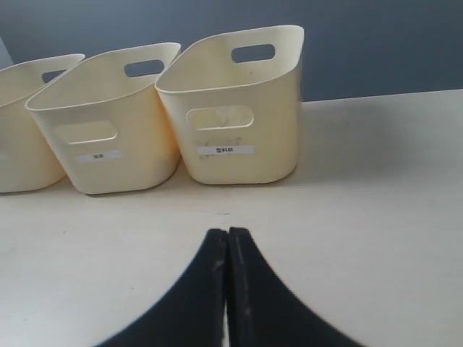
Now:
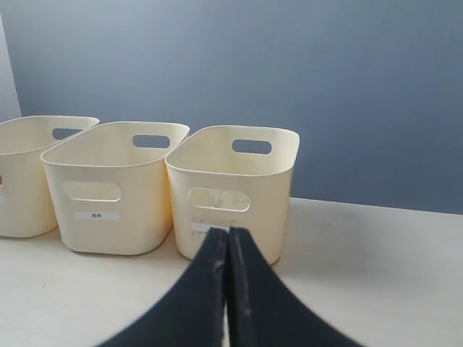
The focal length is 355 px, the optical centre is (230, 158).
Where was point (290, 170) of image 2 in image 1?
[295, 71]
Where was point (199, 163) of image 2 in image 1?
[197, 82]
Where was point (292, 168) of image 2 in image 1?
[297, 67]
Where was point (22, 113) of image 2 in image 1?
[13, 63]
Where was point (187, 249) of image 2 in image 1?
[198, 174]
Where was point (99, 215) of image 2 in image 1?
[101, 156]
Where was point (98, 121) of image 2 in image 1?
[83, 56]
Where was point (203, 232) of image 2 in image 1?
[211, 155]
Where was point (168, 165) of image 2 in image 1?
[159, 90]
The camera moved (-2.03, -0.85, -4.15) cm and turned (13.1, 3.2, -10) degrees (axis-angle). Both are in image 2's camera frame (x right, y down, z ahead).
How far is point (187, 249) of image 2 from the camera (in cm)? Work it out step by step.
In image 1: (198, 174)
Lens distortion: small
Without the rotation = (198, 174) rotated by (-13.1, -3.2, 10) degrees = (167, 250)
Shift in x = 167 - 187 = -20 px
Pixels from centre = 167 - 230 = -63 px
Depth = (focal length * move right - pixels from centre * move ahead) / shift = (355 * (-2.03) - (-63) * (-4.15)) / (-20) = (-720.65 - 261.45) / (-20) = -982.1 / (-20) = 49.1 cm
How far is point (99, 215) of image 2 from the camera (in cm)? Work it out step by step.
In image 1: (101, 156)
Lens distortion: small
Without the rotation = (101, 156) rotated by (-13.1, -3.2, 10) degrees = (71, 214)
Shift in x = 71 - 99 = -28 px
Pixels from centre = 71 - 230 = -159 px
Depth = (focal length * move right - pixels from centre * move ahead) / shift = (355 * (-2.03) - (-159) * (-4.15)) / (-28) = (-720.65 - 659.85) / (-28) = -1380.5 / (-28) = 49.3 cm
